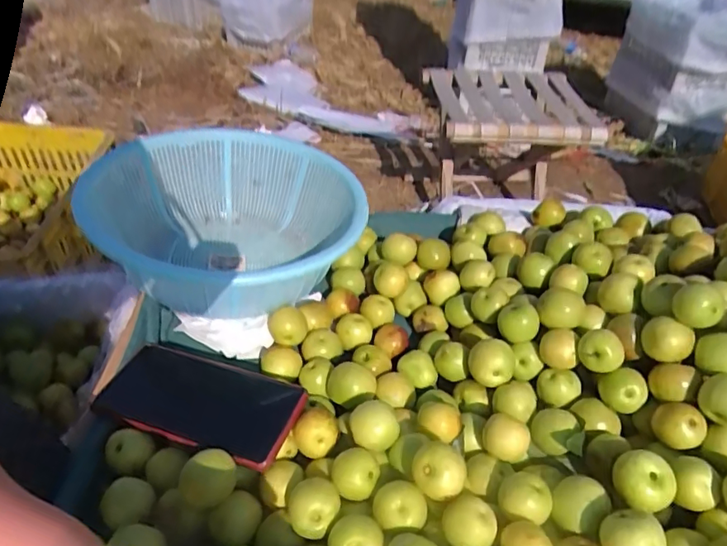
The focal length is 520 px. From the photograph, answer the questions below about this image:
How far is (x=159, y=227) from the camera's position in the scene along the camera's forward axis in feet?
1.897

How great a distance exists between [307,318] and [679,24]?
5.538ft

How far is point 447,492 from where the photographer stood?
1.156 feet

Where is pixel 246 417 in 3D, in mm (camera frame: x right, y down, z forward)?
(-115, 142, 516)

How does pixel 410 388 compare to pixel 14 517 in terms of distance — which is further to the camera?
pixel 410 388

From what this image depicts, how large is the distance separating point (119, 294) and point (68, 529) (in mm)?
549

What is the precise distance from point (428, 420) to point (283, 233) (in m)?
0.296

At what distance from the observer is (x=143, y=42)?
225.2 centimetres

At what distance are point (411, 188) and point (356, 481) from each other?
1055mm

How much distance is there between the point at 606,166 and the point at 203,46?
180.5 cm

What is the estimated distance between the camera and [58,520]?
9.60 inches

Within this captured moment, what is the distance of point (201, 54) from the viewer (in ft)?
7.538

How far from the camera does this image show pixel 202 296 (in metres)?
0.442

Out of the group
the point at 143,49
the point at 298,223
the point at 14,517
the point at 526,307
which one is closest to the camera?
the point at 14,517

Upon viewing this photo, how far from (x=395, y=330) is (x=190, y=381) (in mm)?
211

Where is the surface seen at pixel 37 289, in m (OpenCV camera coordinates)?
(-0.444, 0.023, 0.713)

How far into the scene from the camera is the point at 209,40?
233.8 centimetres

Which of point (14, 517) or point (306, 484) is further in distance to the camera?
point (306, 484)

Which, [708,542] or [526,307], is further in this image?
[526,307]

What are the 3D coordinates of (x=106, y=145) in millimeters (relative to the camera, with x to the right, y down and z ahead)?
(-464, -230, 944)

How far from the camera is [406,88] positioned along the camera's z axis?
2.030 m

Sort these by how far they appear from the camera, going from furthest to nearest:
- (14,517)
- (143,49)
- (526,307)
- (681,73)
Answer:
(143,49)
(681,73)
(526,307)
(14,517)

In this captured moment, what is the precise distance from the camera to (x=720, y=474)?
1.205 ft
